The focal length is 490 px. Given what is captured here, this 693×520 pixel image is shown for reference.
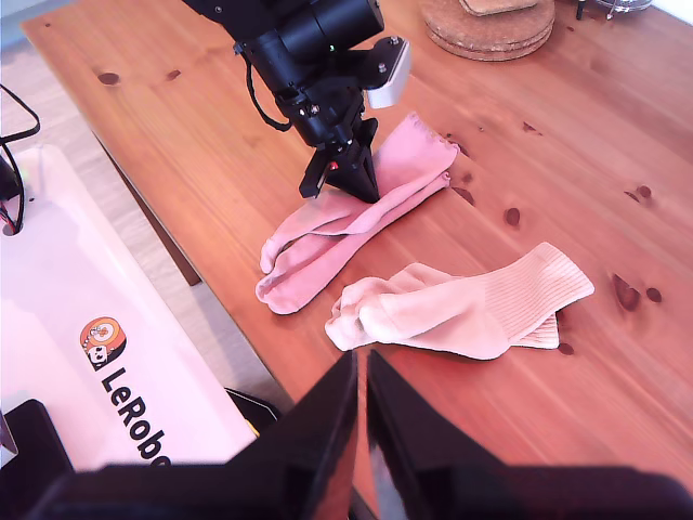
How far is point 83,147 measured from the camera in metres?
1.648

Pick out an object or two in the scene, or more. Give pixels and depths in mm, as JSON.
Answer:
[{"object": "brown wooden tabletop", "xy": [541, 142], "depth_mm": 572}, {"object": "cream-peach ribbed-cuff socks", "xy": [466, 309], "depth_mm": 426}, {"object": "dusty-pink ribbed fabric socks", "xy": [352, 217], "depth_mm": 507}]

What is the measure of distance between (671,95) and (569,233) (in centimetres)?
27.1

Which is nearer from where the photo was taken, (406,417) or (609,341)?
(406,417)

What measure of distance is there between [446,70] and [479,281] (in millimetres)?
327

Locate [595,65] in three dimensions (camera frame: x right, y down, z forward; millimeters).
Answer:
(314, -257, 643)

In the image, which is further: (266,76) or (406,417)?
(266,76)

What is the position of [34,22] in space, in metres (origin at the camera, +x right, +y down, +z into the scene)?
(-0.469, -0.352, 0.715)

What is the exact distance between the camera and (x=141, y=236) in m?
1.454

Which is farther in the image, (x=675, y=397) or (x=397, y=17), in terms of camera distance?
(x=397, y=17)

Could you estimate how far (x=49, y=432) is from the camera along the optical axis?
37.5 centimetres

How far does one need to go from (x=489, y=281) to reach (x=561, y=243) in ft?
0.322

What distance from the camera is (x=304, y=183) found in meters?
0.430

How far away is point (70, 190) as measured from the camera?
0.531 metres

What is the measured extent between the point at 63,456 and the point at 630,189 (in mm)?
588

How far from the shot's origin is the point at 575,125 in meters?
0.587

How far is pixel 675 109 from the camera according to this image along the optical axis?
0.597m

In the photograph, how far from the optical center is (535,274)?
45.5 centimetres
